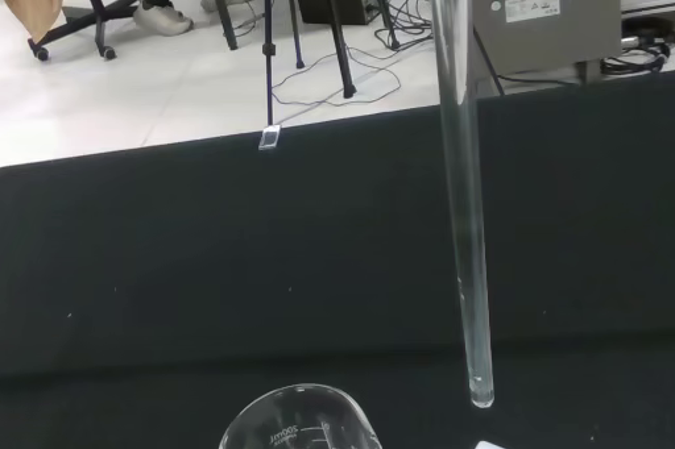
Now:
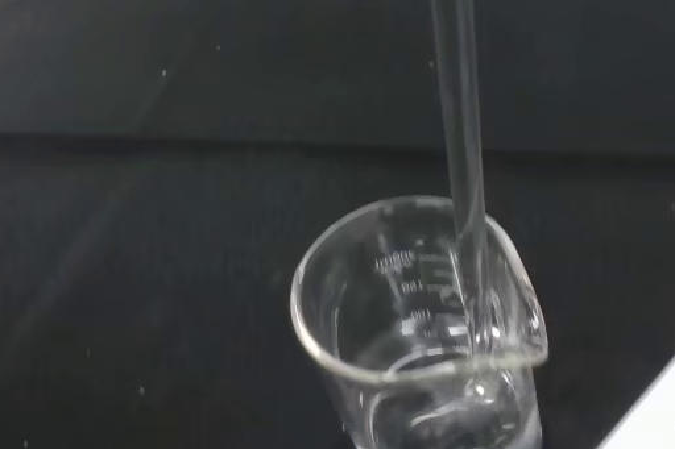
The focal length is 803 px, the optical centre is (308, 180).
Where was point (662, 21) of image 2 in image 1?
[448, 248]
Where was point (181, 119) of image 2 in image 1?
[89, 353]
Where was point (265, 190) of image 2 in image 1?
[170, 404]
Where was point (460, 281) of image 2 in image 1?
[331, 443]
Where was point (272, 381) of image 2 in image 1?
out of view
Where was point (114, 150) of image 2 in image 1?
[32, 387]
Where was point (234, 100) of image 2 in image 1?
[133, 333]
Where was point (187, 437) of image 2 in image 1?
out of view
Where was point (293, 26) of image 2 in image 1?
[176, 269]
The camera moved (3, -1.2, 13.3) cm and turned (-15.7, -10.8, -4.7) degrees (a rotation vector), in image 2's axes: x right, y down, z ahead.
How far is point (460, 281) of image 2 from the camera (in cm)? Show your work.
Same point in image 1: (331, 443)
Lens distortion: small
Without the rotation = (331, 443) rotated by (15.7, 10.8, 4.7) degrees = (469, 224)
Shift in y = 224 - 281 = -57 px
Pixels from centre = 224 - 180 = 44 px
Depth = (focal length * move down - pixels from centre * move ahead) / shift = (803 * (-1.2) - 44 * 13.3) / (-57) = (-963.6 - 585.2) / (-57) = -1548.8 / (-57) = 27.2 cm
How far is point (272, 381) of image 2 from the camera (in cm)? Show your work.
Same point in image 1: out of view, so can't triangulate
Depth by eye ≈ 33.7 cm
